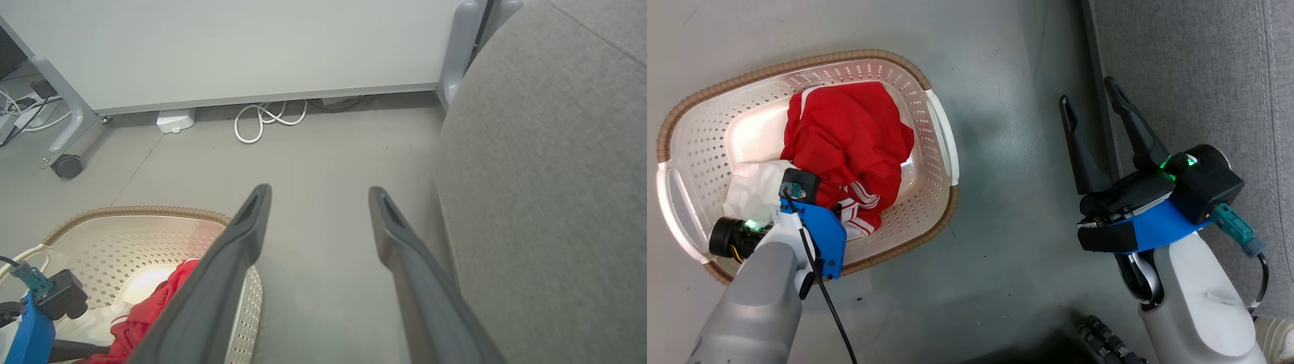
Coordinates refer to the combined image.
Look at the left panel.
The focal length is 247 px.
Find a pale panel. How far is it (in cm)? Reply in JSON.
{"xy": [253, 45], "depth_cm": 51.7}
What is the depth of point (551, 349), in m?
0.124
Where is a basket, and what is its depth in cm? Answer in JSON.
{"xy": [136, 209], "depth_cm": 32.4}
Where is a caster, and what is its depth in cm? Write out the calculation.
Location: (66, 165)
Opposite edges: (57, 175), (79, 156)
Span in pixels = √((79 − 57)² + (175 − 156)²) = 29 px
True span ≈ 6.7 cm
Distance from the camera = focal length × true span / span in pixels = 247 × 6.7 / 29 = 57.1 cm
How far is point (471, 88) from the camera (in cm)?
24.5
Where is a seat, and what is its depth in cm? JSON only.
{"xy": [546, 177], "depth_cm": 14.1}
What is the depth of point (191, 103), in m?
0.641
